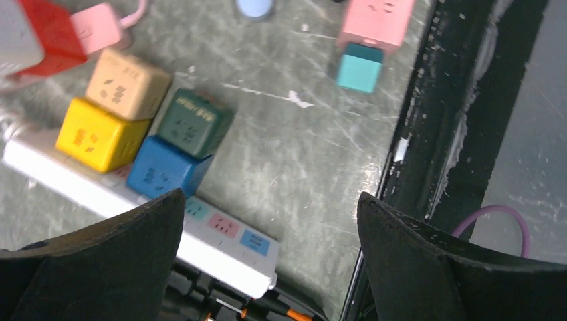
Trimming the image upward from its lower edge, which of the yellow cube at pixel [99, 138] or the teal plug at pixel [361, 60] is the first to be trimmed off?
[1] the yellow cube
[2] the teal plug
1
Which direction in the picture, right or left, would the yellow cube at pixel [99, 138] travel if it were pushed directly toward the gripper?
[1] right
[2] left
1
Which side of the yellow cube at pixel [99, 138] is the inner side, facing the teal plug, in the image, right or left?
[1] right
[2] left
1
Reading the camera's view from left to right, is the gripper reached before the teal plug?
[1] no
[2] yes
2
